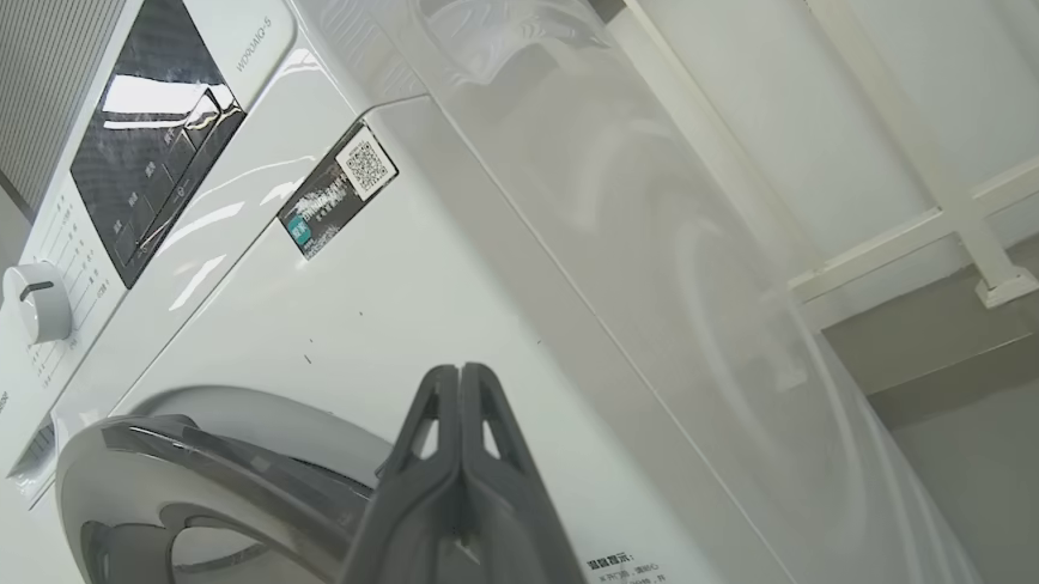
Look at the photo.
Please check if the label seen at column 353, row 171's width goes beyond 0.053 meters. Answer: No
Work out how far the label seen at column 353, row 171 is from the camera's viewpoint. Reply in plain English. Answer: In camera coordinates, the label seen at column 353, row 171 has a depth of 0.216 meters.
